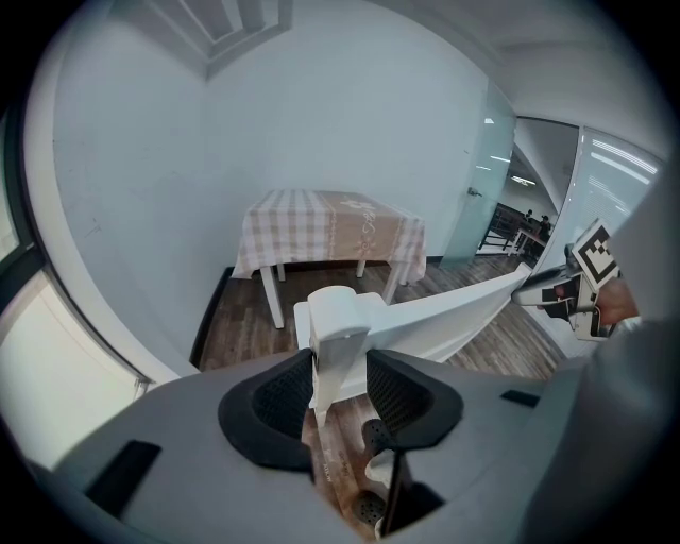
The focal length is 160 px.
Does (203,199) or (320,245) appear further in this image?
(203,199)

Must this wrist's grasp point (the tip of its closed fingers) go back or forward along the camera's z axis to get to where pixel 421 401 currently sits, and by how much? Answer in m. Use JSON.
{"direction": "back", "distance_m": 0.058}

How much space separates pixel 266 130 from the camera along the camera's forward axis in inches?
31.35

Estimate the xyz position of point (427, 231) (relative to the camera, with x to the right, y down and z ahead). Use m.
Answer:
(0.976, -0.465, 1.664)

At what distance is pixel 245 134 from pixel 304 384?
134.4 cm

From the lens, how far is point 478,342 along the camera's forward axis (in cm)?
102.2

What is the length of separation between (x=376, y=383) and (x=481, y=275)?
281.6 cm

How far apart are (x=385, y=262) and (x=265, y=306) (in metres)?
1.34

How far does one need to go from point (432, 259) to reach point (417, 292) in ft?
2.51

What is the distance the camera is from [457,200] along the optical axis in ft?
5.08

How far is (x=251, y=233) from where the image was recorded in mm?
560

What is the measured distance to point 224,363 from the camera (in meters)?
0.73

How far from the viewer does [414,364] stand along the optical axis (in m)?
0.07

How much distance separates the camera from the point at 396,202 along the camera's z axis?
136.7 centimetres

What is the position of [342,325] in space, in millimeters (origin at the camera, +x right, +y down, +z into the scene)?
(1, 28, 80)

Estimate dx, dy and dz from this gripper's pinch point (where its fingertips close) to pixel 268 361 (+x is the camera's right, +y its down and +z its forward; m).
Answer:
(-0.046, -0.006, -0.037)

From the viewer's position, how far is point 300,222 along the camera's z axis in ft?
1.97

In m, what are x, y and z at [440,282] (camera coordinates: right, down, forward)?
(1.135, 0.117, 1.672)

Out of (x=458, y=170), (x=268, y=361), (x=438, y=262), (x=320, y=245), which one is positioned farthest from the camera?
(x=438, y=262)

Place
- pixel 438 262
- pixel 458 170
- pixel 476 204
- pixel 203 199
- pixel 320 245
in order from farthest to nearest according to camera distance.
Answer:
pixel 438 262, pixel 476 204, pixel 458 170, pixel 203 199, pixel 320 245

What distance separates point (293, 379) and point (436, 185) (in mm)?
1879

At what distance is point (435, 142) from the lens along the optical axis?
1113mm

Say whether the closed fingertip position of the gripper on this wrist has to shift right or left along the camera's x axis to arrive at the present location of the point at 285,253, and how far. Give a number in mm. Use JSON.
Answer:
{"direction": "left", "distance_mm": 249}

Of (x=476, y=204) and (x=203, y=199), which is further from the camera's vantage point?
(x=476, y=204)

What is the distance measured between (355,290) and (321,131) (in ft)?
4.20

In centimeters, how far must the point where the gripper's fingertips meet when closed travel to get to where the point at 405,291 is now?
148.9
